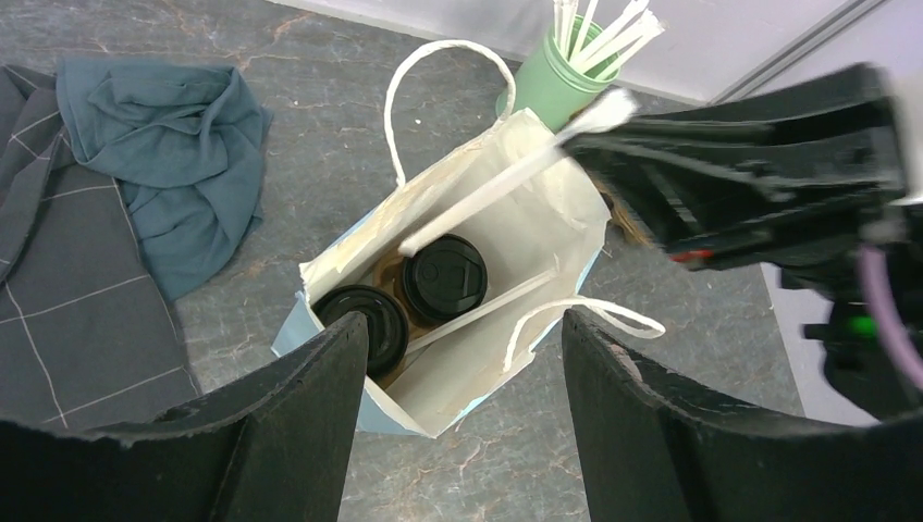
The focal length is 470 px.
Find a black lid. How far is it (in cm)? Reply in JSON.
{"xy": [443, 277], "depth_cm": 45.1}
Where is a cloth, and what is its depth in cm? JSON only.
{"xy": [168, 122], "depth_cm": 43.6}
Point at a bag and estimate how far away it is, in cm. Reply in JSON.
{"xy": [537, 234], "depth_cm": 42.6}
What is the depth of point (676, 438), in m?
0.067
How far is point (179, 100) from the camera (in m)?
0.433
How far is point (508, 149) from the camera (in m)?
0.382
